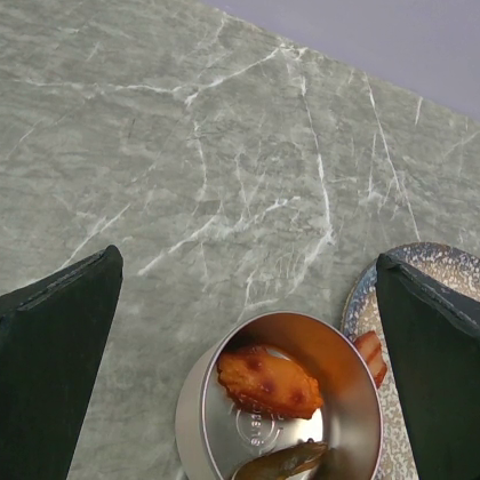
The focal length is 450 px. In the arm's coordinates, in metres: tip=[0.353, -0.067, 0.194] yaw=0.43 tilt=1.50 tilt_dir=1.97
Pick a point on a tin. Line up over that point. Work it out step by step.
Tin: pixel (200, 412)
Where the gripper would land: (134, 383)
Error right in the image ≈ 0.026 m
Error up in the image ≈ -0.024 m
Image right, in the arm's axes = (cos(yaw), sin(yaw)) = (cos(0.43), sin(0.43)) = (0.909, 0.417)
Image up, in the arm's axes = (-sin(yaw), cos(yaw)) = (-0.417, 0.909)
Move = error right × image right + error up × image up = 0.026 × (0.909, 0.417) + (-0.024) × (-0.417, 0.909) = (0.034, -0.011) m
Target = tip + move = (0.353, -0.067) + (0.034, -0.011) = (0.387, -0.078) m
Distance to move = √(0.034² + (-0.011)²) = 0.036 m
Already lined up (within 0.02 m)? 0.036 ≥ 0.02, so no
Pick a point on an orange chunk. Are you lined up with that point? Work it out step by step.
Orange chunk: pixel (269, 381)
Where the gripper would land: (134, 383)
Error right in the image ≈ 0.082 m
Error up in the image ≈ 0.005 m
Image right, in the arm's axes = (cos(yaw), sin(yaw)) = (cos(0.43), sin(0.43)) = (0.909, 0.417)
Image up, in the arm's axes = (-sin(yaw), cos(yaw)) = (-0.417, 0.909)
Move = error right × image right + error up × image up = 0.082 × (0.909, 0.417) + 0.005 × (-0.417, 0.909) = (0.072, 0.039) m
Target = tip + move = (0.353, -0.067) + (0.072, 0.039) = (0.425, -0.028) m
Distance to move = √(0.072² + 0.039²) = 0.082 m
Lined up (within 0.02 m)? 0.082 ≥ 0.02, so no
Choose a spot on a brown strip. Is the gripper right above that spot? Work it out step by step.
Brown strip: pixel (284, 461)
Where the gripper would land: (134, 383)
Error right in the image ≈ 0.096 m
Error up in the image ≈ -0.040 m
Image right, in the arm's axes = (cos(yaw), sin(yaw)) = (cos(0.43), sin(0.43)) = (0.909, 0.417)
Image up, in the arm's axes = (-sin(yaw), cos(yaw)) = (-0.417, 0.909)
Move = error right × image right + error up × image up = 0.096 × (0.909, 0.417) + (-0.040) × (-0.417, 0.909) = (0.104, 0.004) m
Target = tip + move = (0.353, -0.067) + (0.104, 0.004) = (0.457, -0.063) m
Distance to move = √(0.104² + 0.004²) = 0.104 m
Lined up (within 0.02 m)? 0.104 ≥ 0.02, so no
